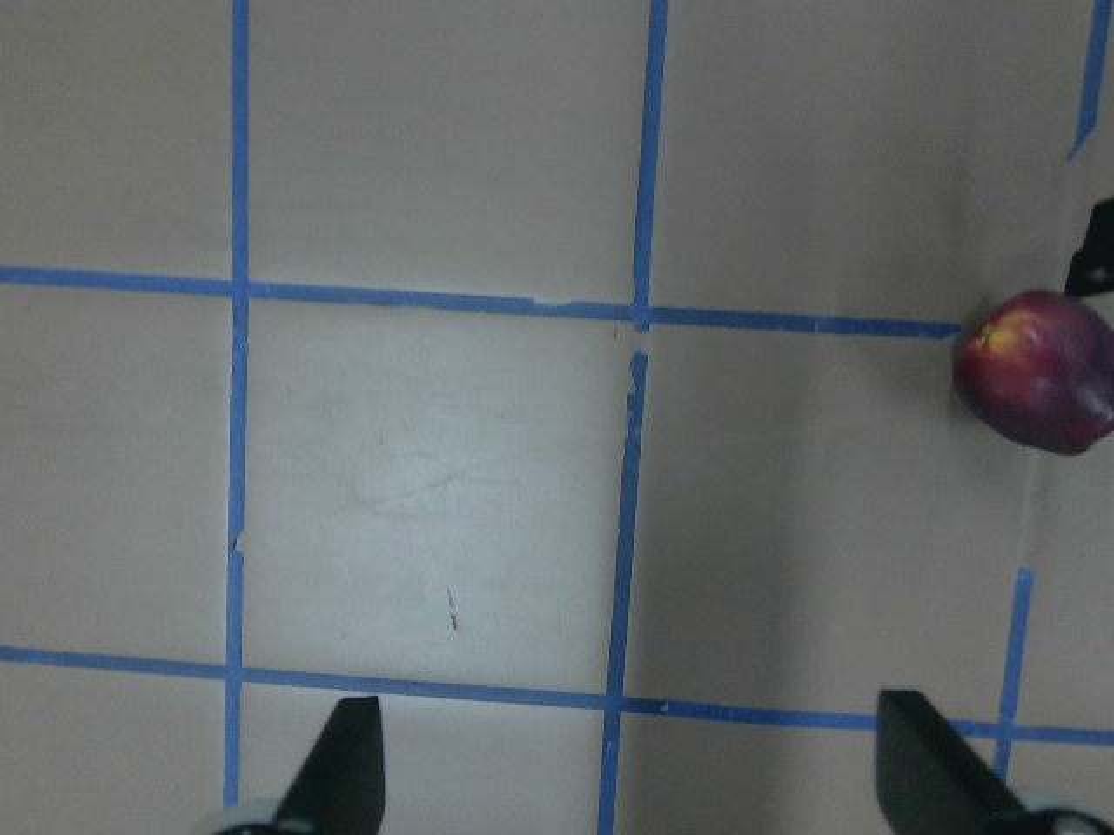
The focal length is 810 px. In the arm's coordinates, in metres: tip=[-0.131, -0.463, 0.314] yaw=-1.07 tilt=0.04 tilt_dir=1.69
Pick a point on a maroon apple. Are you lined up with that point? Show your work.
Maroon apple: at (1034, 369)
Going straight down, the gripper lands at: (606, 462)
Offset right in the image ≈ 0.223 m
Offset up in the image ≈ 0.053 m
Image right, in the arm's axes = (cos(yaw), sin(yaw)) = (cos(-1.07), sin(-1.07)) = (0.480, -0.877)
Image up, in the arm's axes = (-sin(yaw), cos(yaw)) = (0.877, 0.480)
Move = offset right · image right + offset up · image up = 0.223 · (0.480, -0.877) + 0.053 · (0.877, 0.480) = (0.154, -0.170) m
Target = tip + move = (-0.131, -0.463) + (0.154, -0.170) = (0.023, -0.633) m
Distance to move = √(0.154² + (-0.170)²) = 0.229 m
Lined up (within 0.02 m)? 0.229 ≥ 0.02, so no
